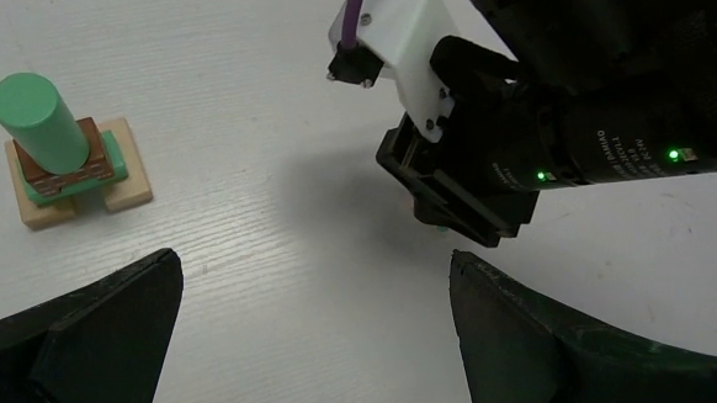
Would the camera flash's light be weaker by the time it reached the wooden block @ (131, 192) than at the round mint-green block @ (26, 104)?
Yes
Seen from the wrist camera, if the arm fetches the round mint-green block @ (26, 104) and brings it back to the gripper's starting point, is the trip back a move to the left?
No
